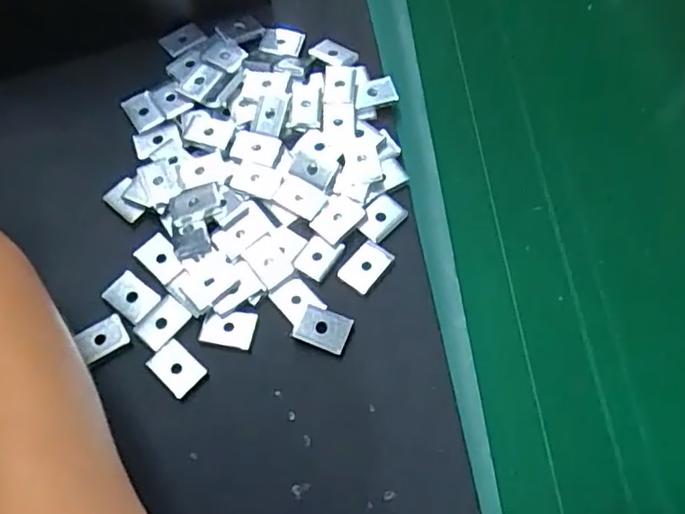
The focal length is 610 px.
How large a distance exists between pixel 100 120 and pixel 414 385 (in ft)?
0.851

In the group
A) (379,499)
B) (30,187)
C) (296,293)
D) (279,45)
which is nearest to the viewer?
(379,499)

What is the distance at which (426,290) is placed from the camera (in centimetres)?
33.7

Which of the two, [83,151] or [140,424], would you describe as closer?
[140,424]

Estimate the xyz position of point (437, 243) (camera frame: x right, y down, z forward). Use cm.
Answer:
(5.5, -0.8, 35.0)

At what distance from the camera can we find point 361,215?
351 millimetres

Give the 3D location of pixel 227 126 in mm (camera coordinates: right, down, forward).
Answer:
(-70, -79, 374)

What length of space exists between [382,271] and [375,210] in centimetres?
3.9

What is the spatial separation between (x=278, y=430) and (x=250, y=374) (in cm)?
3.3

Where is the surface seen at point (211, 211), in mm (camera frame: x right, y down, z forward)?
(-74, -25, 348)

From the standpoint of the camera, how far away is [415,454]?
296 millimetres

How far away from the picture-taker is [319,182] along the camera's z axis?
359mm

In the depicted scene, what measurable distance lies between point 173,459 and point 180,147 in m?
0.184

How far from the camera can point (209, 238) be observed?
346 mm

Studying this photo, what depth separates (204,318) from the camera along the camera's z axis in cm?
32.9

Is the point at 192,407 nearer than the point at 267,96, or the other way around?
the point at 192,407

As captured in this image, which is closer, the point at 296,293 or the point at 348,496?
the point at 348,496

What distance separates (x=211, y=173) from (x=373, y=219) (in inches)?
3.87

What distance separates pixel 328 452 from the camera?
11.79 inches

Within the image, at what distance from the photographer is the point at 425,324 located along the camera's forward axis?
1.085 feet

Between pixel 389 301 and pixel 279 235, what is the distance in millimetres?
73

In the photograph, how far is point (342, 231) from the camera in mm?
347

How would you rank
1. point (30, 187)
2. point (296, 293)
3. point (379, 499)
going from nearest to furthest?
point (379, 499) → point (296, 293) → point (30, 187)
